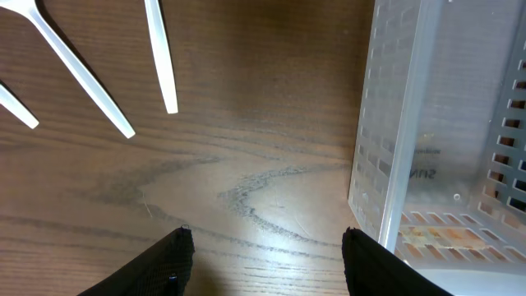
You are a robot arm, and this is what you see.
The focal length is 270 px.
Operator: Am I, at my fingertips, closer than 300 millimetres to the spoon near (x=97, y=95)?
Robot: Yes.
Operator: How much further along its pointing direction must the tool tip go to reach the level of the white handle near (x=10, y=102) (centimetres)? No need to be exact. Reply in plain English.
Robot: Only counting the approach direction, the white handle near (x=10, y=102) is forward of the fingertip plane by 12 centimetres.
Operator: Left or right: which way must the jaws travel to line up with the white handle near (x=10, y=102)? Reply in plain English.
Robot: Aligning the TCP with the white handle near (x=10, y=102) requires a shift to the left.
